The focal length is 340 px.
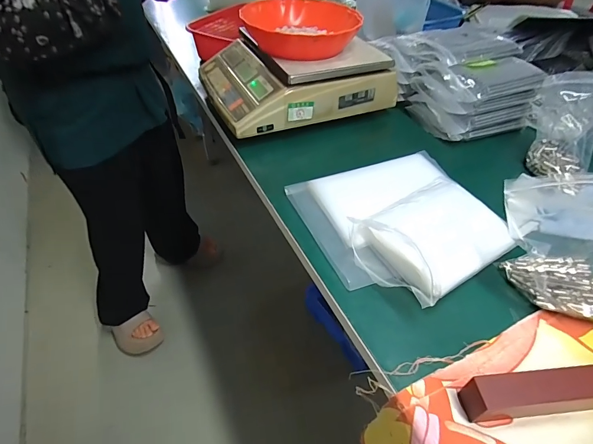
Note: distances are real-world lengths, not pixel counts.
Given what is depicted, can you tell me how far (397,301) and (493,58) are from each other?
50.3cm

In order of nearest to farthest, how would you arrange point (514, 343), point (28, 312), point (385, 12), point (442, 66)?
point (514, 343) < point (442, 66) < point (385, 12) < point (28, 312)

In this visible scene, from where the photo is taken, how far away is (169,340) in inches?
45.50

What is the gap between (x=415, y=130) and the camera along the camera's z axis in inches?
25.82

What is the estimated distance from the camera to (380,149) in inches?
25.51

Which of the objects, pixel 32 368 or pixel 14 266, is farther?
pixel 14 266

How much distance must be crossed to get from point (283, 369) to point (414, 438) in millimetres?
846

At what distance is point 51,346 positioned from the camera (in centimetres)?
109.8

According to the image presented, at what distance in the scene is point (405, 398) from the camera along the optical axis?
30.5 cm

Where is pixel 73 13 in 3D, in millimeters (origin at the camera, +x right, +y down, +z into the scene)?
(-335, -314, 513)

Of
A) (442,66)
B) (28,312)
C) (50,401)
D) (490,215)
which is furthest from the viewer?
(28,312)

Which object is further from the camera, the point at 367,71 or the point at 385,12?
the point at 385,12

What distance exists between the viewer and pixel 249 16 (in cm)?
61.2

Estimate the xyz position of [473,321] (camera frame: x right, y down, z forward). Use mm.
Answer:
(187, 105, 362)

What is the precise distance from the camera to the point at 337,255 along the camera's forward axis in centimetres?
42.4

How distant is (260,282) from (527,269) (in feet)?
2.942

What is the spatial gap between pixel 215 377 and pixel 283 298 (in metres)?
0.320

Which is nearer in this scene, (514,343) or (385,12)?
(514,343)

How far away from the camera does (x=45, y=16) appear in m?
0.497

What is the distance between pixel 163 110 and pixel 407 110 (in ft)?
1.910

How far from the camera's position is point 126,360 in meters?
1.123

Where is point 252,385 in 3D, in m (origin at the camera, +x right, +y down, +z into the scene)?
(-0.134, 0.500, 1.042)

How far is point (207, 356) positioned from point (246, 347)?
125mm
